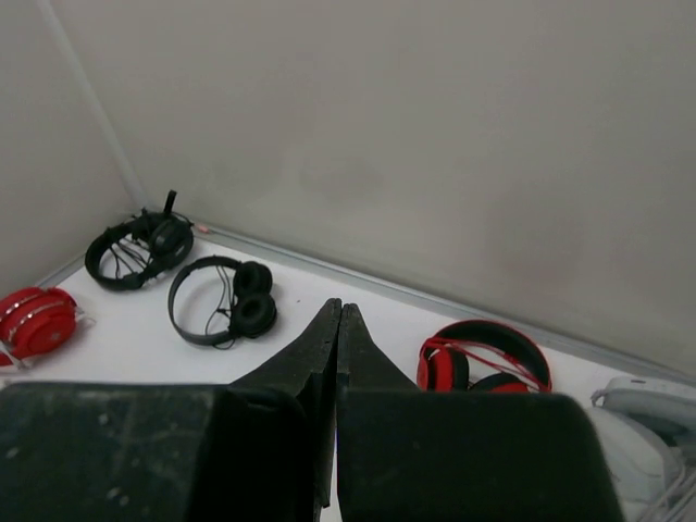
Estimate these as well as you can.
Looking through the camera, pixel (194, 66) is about 66.7 cm away.
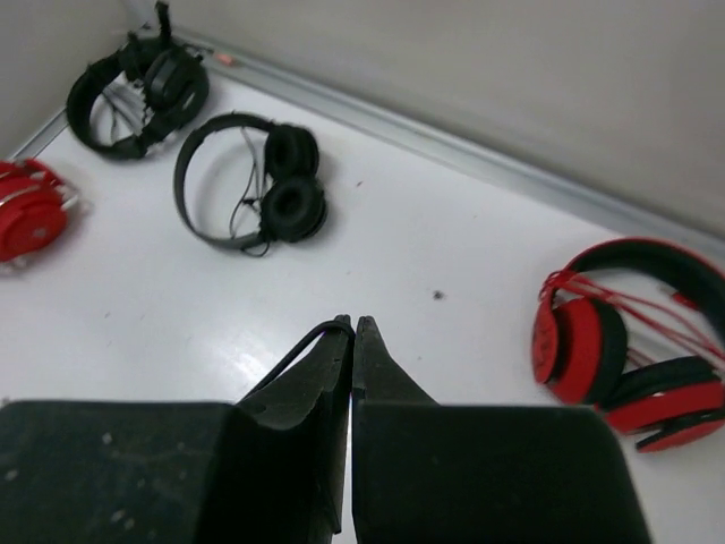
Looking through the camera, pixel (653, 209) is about 46.3 cm away.
